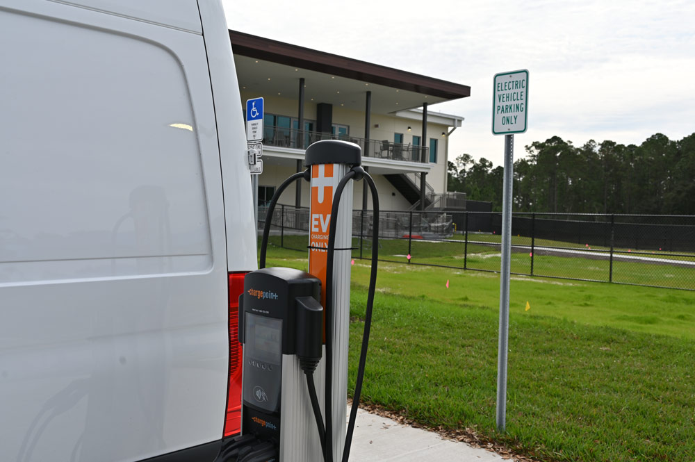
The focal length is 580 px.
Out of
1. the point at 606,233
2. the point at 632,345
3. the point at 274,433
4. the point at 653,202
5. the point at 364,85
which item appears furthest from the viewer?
the point at 653,202

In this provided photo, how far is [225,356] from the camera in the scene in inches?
88.7

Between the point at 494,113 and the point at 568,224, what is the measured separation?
23485mm

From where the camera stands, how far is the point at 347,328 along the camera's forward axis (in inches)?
94.3

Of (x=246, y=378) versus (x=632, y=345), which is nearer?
(x=246, y=378)

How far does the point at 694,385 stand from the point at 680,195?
66514 mm

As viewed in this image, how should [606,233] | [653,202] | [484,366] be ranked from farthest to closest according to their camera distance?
[653,202]
[606,233]
[484,366]

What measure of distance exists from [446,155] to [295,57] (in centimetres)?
2084

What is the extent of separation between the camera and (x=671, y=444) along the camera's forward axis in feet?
13.4

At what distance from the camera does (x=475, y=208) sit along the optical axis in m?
48.1

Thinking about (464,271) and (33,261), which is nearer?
(33,261)

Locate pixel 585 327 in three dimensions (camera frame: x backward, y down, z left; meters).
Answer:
(-8.12, 1.36, -3.36)

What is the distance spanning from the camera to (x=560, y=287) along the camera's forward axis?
13883 millimetres

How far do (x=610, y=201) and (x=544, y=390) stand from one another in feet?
269

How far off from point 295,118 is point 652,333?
102 ft

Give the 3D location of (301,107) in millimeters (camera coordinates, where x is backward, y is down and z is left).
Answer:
(-31188, -6703, 2466)

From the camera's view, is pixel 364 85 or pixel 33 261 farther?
pixel 364 85

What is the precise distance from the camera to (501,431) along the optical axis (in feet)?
14.0

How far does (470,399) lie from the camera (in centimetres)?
500

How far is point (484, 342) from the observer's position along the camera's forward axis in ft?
23.2

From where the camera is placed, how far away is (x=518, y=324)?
8227 millimetres

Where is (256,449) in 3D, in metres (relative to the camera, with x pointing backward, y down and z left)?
(-2.25, 0.85, 0.36)

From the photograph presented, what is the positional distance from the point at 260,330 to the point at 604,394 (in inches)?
160
